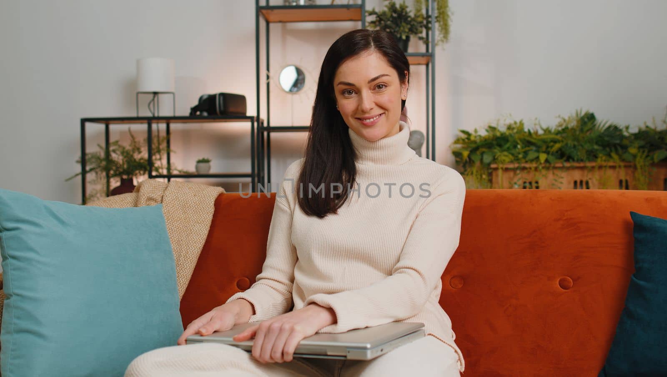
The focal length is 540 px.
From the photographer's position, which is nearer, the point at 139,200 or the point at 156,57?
the point at 139,200

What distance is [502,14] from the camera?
12.1ft

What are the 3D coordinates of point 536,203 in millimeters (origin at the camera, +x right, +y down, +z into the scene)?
(525, 38, 1396)

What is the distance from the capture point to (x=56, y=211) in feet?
3.84

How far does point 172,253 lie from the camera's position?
1375 millimetres

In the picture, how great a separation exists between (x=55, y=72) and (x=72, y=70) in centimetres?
13

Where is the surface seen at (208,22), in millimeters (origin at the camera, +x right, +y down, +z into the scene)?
(-889, -1181, 3838)

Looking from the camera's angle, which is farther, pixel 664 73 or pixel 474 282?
pixel 664 73

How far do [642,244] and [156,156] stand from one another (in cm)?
319

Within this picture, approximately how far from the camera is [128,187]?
3.43 metres

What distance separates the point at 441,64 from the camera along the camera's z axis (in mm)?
3771

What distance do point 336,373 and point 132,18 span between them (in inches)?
138

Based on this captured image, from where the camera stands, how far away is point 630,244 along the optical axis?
1.32 m

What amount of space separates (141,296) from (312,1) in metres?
2.75

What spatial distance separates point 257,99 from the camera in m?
3.61

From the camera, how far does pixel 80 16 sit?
387cm

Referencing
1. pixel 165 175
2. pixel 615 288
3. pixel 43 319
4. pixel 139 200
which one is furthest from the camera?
pixel 165 175

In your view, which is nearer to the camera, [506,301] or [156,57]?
[506,301]

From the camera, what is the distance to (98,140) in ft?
13.1

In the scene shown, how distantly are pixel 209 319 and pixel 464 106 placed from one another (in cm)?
305

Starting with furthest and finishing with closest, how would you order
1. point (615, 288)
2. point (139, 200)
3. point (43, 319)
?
1. point (139, 200)
2. point (615, 288)
3. point (43, 319)

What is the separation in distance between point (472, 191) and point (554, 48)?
2673mm

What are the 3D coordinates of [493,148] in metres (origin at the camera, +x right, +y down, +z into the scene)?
(1.00, -0.25, 3.36)
